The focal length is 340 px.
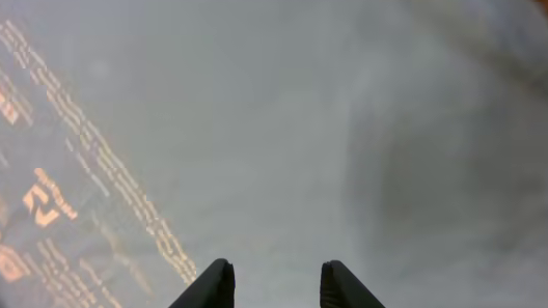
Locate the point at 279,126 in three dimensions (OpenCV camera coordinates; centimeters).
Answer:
(0.3, -1.5, 18.3)

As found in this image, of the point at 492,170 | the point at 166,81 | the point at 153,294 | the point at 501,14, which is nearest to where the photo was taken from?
the point at 501,14

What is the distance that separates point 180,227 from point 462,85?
198 mm

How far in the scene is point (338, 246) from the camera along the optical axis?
7.65 inches

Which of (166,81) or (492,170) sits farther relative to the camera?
(166,81)

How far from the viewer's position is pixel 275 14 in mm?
162

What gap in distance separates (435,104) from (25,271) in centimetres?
44.5

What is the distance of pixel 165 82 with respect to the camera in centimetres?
20.3

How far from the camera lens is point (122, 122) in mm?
230

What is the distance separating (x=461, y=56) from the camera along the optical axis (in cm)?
13.8

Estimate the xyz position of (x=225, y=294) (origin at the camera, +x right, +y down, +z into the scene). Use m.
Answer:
(-0.013, 0.038, 0.091)

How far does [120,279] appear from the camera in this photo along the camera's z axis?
11.82 inches

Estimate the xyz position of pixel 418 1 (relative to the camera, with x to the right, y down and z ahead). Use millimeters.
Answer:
(59, -63, 137)

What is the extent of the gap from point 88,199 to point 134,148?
0.268 feet

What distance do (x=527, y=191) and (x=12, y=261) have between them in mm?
481

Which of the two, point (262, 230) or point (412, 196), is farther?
point (262, 230)

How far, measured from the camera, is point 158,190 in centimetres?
24.0

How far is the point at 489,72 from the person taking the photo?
5.33 inches

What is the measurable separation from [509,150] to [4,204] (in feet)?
1.399

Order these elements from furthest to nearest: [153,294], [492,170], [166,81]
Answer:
1. [153,294]
2. [166,81]
3. [492,170]

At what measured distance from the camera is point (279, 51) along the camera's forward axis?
0.168 m

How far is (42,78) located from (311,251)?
9.08 inches

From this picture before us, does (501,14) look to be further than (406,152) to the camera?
No
